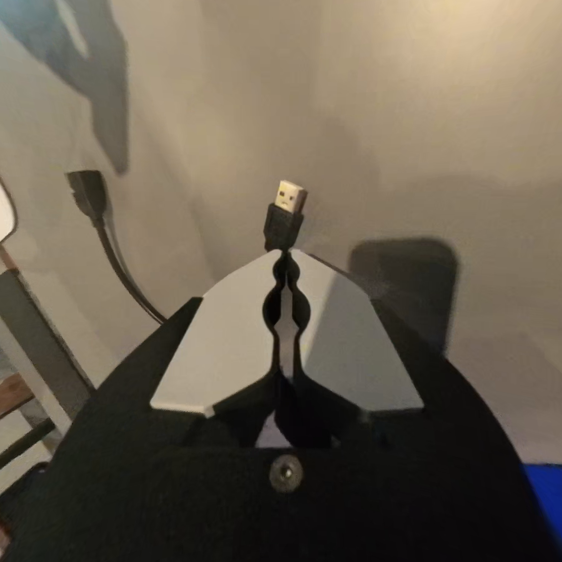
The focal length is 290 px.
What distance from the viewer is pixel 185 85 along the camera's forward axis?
143 millimetres

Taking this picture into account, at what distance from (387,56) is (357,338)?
10.5 cm

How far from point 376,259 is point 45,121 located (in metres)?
0.235

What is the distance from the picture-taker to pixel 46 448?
3000 millimetres

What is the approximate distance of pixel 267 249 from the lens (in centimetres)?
15.6

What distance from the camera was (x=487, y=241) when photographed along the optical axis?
4.58 inches

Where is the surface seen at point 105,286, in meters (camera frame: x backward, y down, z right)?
(-0.242, 0.003, -0.146)

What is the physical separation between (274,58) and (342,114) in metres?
0.039

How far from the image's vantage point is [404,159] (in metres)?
0.117

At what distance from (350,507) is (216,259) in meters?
0.152

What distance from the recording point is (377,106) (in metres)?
0.113

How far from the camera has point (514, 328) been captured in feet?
0.411

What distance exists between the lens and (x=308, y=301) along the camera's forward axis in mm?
95

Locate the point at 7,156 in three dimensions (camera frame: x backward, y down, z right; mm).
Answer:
(-228, -100, -216)

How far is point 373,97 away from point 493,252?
8.0 cm

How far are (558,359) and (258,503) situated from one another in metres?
0.144

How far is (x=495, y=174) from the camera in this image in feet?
0.349

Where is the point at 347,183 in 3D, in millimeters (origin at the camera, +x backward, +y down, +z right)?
(-130, -45, 31)
